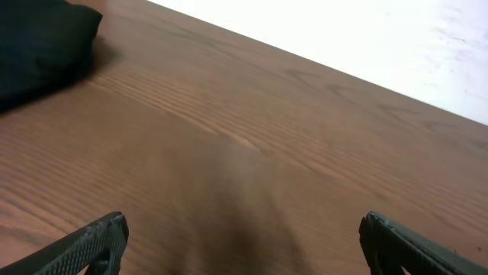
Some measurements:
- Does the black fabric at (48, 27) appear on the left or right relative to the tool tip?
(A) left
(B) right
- (A)
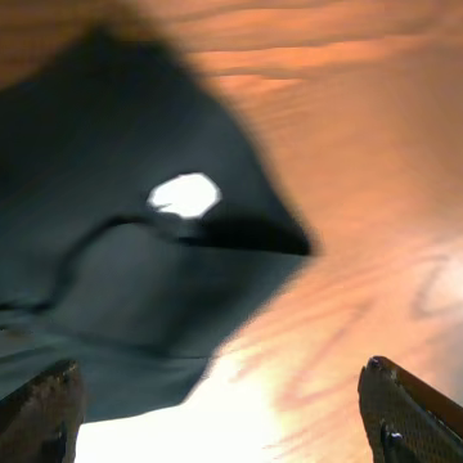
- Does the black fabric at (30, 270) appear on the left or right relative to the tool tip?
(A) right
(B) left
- (B)
